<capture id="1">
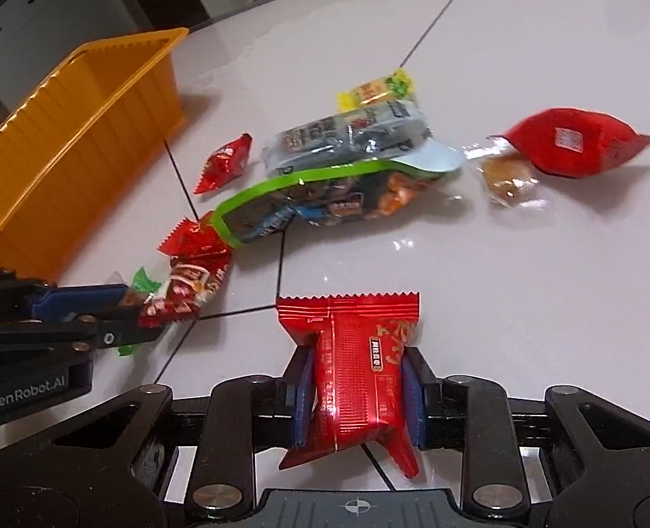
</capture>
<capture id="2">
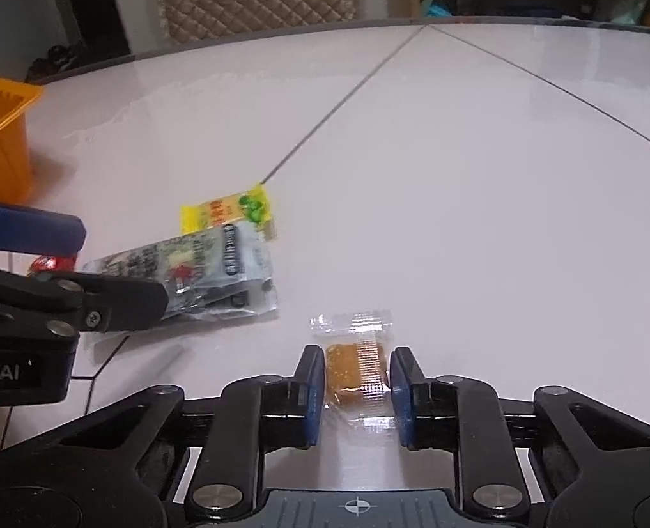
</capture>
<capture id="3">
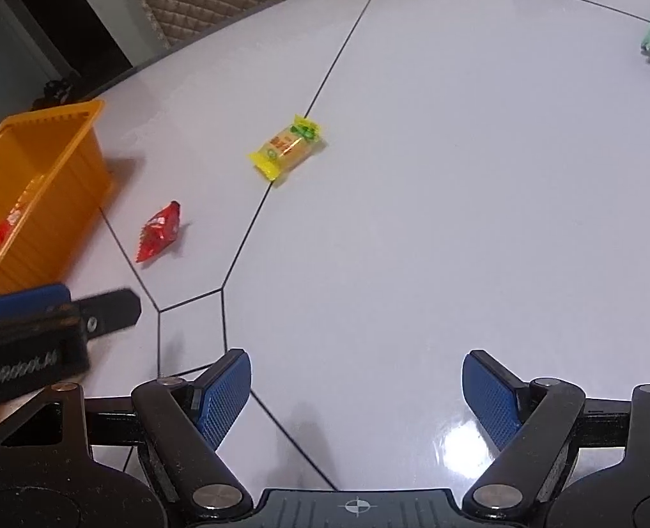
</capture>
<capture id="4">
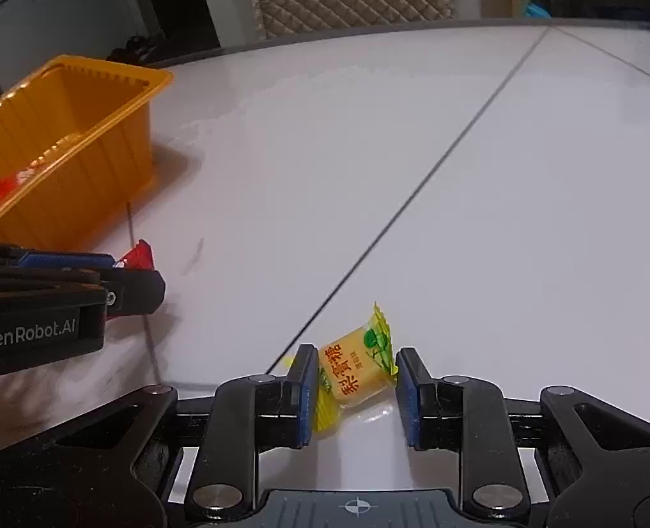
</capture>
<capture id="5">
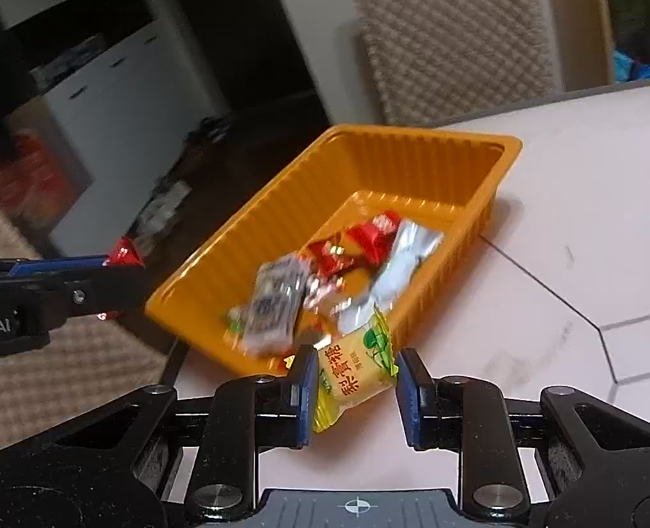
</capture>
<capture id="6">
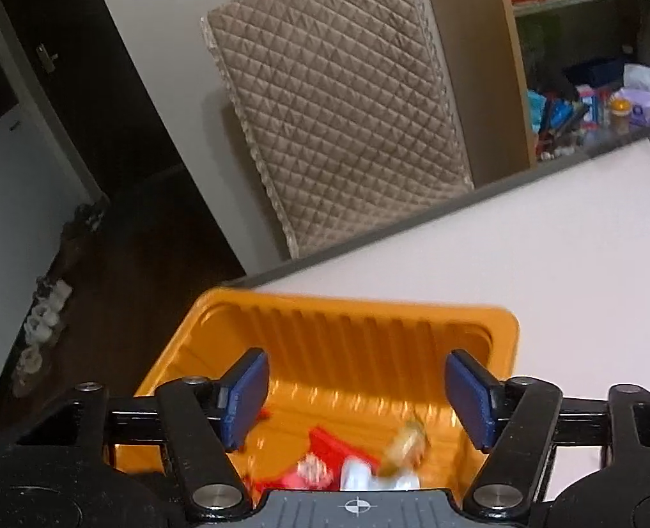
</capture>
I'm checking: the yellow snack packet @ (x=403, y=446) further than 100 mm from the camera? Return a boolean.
true
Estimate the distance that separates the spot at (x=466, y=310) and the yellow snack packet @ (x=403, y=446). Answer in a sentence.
The distance is about 82 mm.
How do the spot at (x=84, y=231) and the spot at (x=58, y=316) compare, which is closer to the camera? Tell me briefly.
The spot at (x=58, y=316).
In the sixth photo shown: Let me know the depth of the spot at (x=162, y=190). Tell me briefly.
Close to 2636 mm.
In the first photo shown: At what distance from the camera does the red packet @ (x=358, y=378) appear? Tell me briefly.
About 129 mm.
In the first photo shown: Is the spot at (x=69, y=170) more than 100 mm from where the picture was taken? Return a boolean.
true
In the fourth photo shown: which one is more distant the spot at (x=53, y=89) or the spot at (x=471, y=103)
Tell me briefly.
the spot at (x=53, y=89)
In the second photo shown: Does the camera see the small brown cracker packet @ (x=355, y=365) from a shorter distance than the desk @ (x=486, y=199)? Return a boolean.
true
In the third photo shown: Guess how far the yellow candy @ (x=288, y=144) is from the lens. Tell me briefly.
About 290 mm from the camera.
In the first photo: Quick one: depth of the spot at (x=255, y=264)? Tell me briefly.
Somewhere near 237 mm.
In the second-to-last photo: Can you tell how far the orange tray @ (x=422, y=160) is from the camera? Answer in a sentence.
I'd estimate 429 mm.
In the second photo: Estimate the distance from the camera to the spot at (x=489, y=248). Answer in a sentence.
It's roughly 210 mm from the lens.
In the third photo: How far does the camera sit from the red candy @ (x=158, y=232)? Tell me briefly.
283 mm or so.
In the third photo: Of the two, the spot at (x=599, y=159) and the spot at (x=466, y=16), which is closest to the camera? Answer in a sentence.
Pretty sure it's the spot at (x=599, y=159).
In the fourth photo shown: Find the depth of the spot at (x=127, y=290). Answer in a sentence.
It's about 162 mm away.
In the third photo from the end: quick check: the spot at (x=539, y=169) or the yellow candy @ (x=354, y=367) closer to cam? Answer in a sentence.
The yellow candy @ (x=354, y=367) is closer to the camera.
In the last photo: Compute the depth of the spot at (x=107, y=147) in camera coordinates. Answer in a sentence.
That's 2679 mm.
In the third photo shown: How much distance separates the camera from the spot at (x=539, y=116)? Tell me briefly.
249 mm.
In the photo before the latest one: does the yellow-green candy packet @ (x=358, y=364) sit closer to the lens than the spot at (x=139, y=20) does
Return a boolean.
true
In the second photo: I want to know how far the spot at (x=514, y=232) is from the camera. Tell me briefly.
214 mm or so.
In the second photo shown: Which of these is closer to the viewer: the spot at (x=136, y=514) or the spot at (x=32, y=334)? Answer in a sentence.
The spot at (x=136, y=514) is closest.
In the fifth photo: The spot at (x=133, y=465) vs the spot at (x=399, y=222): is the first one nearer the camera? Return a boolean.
true
